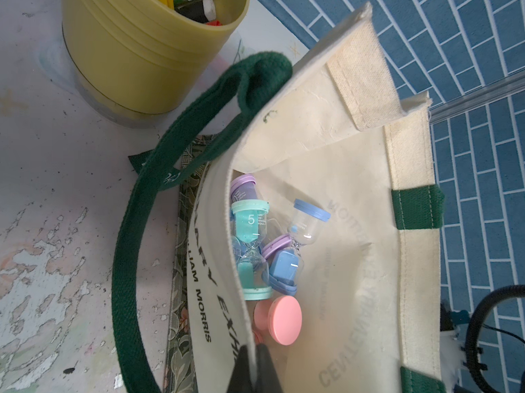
sideways offset of the canvas bag at (312,136) from fingertips = 49 mm to the right.
the green handle strap offset from the jaw tips along pointing direction = 46 mm.
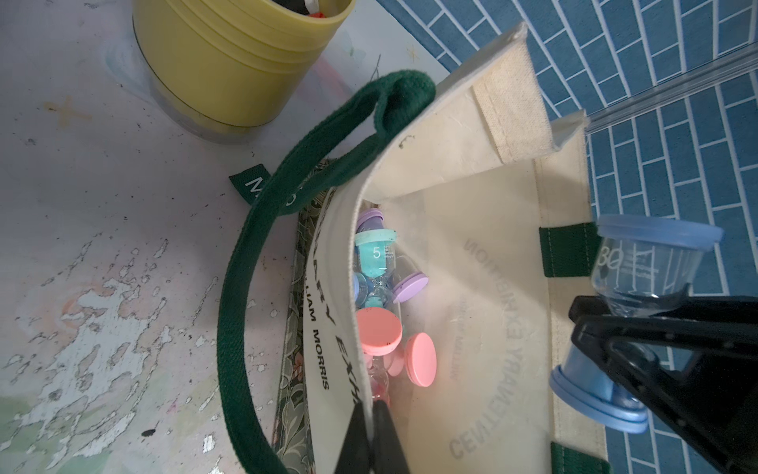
sideways offset of the green handle strap at (398,94) from fingertips = 9 mm to the right.
the green handle strap at (398,94) offset from the jaw tips along pointing direction = 45 mm.
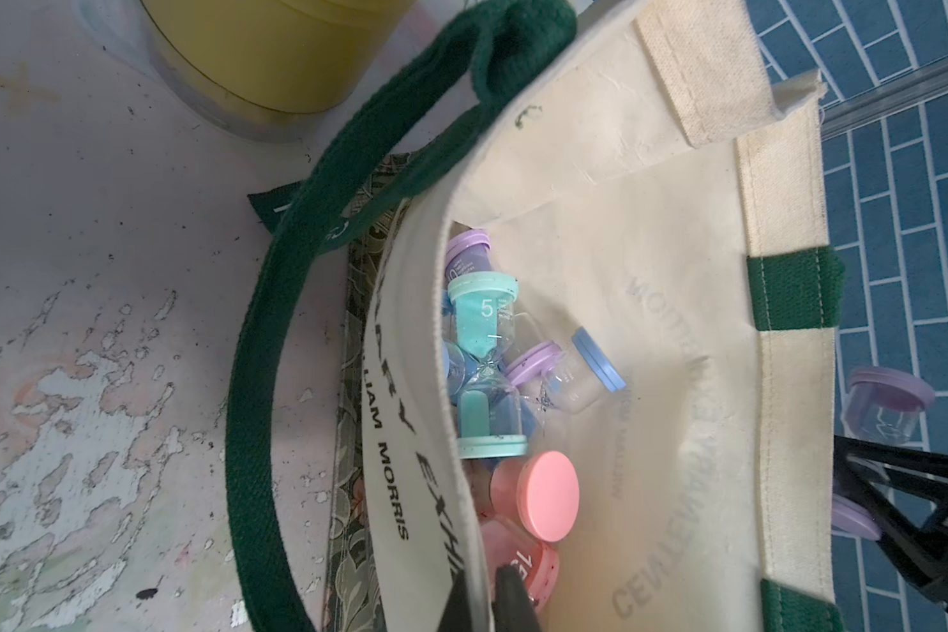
sideways offset of the canvas bag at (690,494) from fingertips = 111 mm to the right.
the green handle strap offset from the jaw tips along pointing direction = 45 mm.
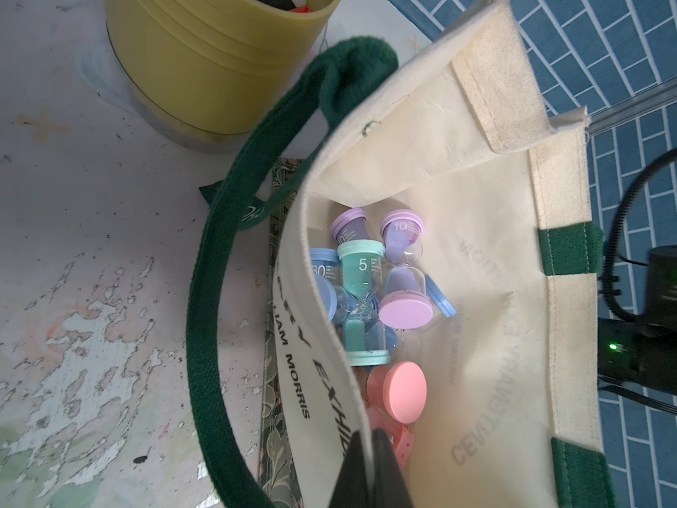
sideways offset of the green handle strap at (348,71) from fingertips = 8 mm to the left.
the canvas bag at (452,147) offset from the jaw tips along pointing direction = 123 mm.
